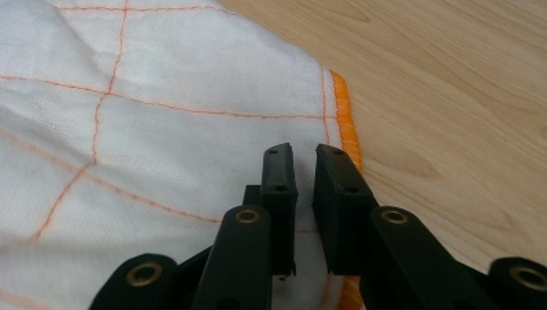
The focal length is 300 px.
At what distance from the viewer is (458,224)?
0.11 meters

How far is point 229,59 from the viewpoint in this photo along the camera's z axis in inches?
5.44

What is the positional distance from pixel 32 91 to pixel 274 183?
0.12 metres

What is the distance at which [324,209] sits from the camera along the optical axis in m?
0.09

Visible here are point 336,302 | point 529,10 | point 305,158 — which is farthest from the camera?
point 529,10

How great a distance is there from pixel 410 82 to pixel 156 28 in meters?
0.13

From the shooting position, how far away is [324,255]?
0.287 feet

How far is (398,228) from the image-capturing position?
0.07 m

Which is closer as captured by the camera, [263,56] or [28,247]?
[28,247]

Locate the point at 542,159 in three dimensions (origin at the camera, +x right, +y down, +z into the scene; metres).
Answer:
(0.120, 0.002, 0.132)

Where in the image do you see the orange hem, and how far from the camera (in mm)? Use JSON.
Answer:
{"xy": [343, 117], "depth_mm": 130}

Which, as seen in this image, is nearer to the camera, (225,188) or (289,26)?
(225,188)

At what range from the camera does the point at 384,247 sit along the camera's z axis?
2.38 inches

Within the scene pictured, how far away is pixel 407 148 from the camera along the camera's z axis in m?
0.13

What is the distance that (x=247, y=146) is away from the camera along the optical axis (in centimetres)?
10.3

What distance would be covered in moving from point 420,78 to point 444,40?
0.116 feet

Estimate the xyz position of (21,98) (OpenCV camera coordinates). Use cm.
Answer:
(-10.3, -2.3, 12.1)

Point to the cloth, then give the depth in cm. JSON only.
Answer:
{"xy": [154, 130], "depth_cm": 12.0}

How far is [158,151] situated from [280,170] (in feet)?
0.17
